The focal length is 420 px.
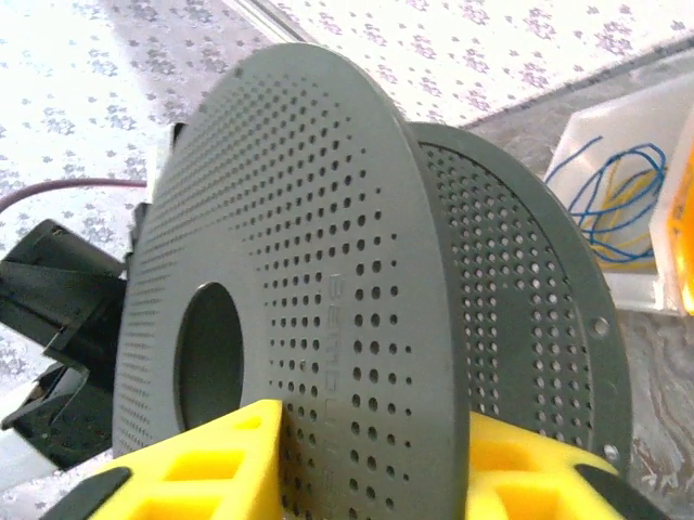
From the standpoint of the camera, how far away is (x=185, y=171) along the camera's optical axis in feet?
0.504

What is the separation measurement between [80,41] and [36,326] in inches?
22.22

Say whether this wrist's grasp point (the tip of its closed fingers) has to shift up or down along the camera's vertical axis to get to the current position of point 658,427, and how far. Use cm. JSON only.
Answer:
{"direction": "down", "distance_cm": 8.0}

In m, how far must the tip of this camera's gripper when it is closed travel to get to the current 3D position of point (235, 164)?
0.076

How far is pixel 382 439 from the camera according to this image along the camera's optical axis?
63mm

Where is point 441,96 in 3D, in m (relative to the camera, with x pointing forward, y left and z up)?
(0.748, -0.166, 0.290)

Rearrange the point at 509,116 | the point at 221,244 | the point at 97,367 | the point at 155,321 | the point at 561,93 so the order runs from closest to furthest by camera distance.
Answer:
the point at 221,244 → the point at 155,321 → the point at 97,367 → the point at 561,93 → the point at 509,116

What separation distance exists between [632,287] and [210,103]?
31.8 cm

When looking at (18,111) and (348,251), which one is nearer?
(348,251)

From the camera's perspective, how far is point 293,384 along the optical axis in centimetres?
8.3

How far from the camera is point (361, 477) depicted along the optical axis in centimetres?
6.6

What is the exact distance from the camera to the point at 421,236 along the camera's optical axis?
64mm

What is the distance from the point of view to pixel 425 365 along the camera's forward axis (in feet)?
0.195

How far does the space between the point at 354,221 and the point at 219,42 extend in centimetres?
79.8

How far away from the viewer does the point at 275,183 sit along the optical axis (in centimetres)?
10.1

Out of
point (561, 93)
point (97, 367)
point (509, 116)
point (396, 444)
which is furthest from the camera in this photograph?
point (509, 116)

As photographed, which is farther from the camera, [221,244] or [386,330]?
[221,244]

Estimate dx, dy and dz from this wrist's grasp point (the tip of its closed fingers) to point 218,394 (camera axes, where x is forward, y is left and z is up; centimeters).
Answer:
(5.1, 4.5, -1.1)

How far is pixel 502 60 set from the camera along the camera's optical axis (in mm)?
607

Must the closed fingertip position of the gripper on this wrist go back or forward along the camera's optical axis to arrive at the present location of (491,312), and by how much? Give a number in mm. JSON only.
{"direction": "forward", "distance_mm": 50}

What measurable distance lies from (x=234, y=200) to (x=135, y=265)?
0.106 m

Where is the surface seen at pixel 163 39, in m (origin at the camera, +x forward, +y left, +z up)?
(0.701, 0.310, 0.370)

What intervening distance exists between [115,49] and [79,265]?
1.833 ft

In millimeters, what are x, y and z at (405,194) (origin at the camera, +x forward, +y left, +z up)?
(68, -9, 11)

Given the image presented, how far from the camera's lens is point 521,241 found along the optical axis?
0.460 ft

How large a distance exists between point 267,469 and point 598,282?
0.337 feet

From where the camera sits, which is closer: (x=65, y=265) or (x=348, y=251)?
(x=348, y=251)
